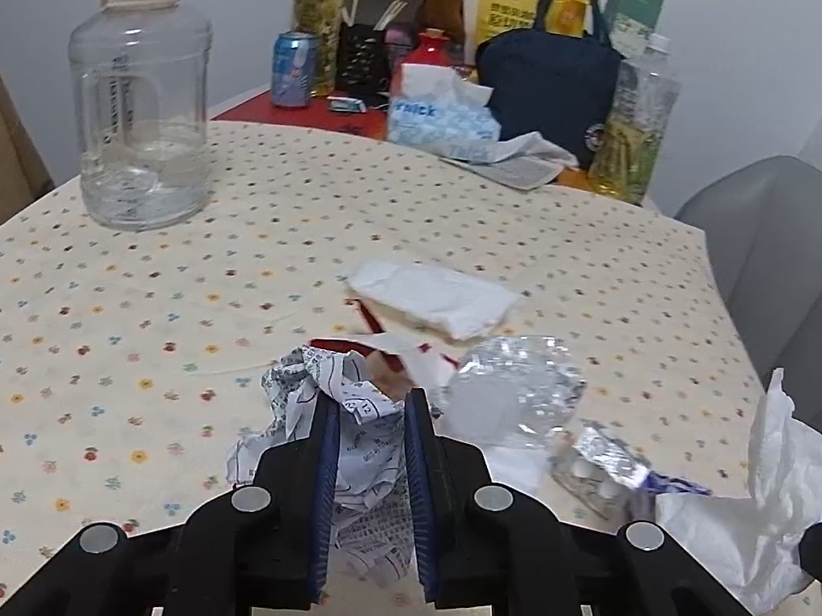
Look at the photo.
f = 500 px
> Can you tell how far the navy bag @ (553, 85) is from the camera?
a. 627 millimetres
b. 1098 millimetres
a
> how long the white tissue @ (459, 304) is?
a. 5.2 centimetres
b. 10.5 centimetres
b
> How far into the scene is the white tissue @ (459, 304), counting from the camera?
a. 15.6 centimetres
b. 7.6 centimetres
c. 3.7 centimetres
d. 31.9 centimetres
d
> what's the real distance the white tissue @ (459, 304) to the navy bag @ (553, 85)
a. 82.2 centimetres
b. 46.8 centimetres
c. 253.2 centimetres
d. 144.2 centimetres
b
